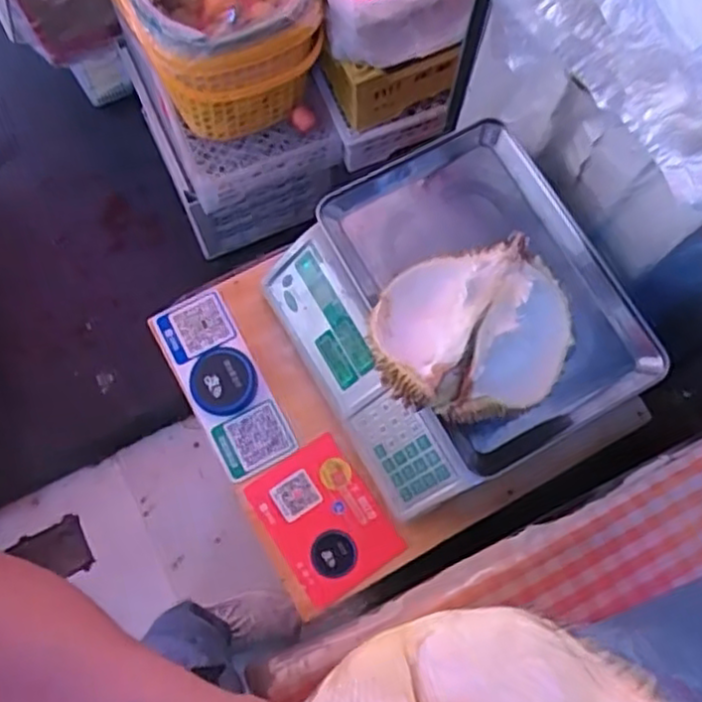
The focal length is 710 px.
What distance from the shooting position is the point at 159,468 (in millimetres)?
1486

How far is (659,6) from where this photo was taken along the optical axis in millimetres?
368

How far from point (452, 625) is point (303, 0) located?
98.2 centimetres

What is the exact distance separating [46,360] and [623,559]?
3.899ft

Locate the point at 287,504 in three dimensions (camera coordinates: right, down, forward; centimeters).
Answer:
(-7.3, 17.5, 80.3)

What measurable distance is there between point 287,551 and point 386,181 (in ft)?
1.38

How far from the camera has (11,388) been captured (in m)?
1.43

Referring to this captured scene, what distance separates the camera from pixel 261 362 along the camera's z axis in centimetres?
85.6

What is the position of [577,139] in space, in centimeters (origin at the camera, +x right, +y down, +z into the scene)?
(23.4, -21.9, 73.7)

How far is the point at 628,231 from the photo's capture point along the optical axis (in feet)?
2.46

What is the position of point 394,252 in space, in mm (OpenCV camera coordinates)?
(47, -105, 761)

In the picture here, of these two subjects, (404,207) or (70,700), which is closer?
(70,700)

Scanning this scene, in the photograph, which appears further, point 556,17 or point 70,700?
point 556,17

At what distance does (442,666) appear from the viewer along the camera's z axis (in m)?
0.27

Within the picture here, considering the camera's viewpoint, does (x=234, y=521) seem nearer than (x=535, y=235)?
No

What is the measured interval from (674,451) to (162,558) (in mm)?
1096

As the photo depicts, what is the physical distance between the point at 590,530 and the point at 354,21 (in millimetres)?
806

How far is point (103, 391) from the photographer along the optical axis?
144.0 centimetres

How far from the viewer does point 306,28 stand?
1.07 metres

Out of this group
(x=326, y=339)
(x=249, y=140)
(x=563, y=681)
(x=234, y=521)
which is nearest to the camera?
(x=563, y=681)

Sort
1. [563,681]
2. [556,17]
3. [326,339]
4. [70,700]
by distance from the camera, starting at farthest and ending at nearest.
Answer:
[326,339], [556,17], [70,700], [563,681]

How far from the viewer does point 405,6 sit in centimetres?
106.9

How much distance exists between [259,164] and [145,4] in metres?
0.31
